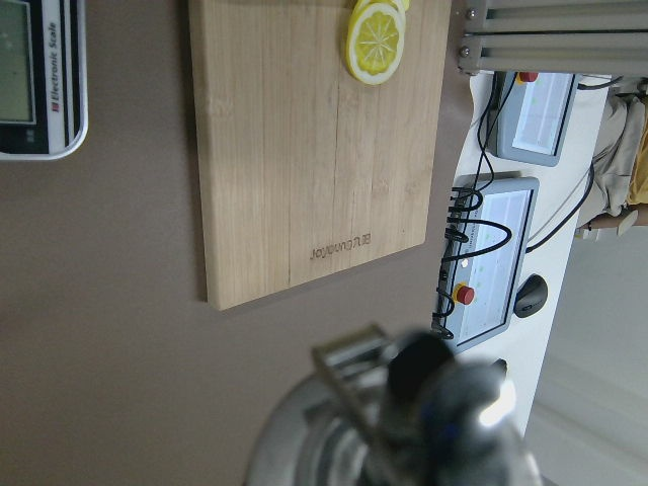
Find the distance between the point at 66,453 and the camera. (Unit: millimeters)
I'd estimate 309 millimeters.
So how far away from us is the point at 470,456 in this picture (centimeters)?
Looks like 19.4 centimeters.
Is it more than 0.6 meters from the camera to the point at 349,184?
no
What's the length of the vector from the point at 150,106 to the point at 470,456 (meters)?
That's roughly 0.252 meters.
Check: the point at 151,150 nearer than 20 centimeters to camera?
no
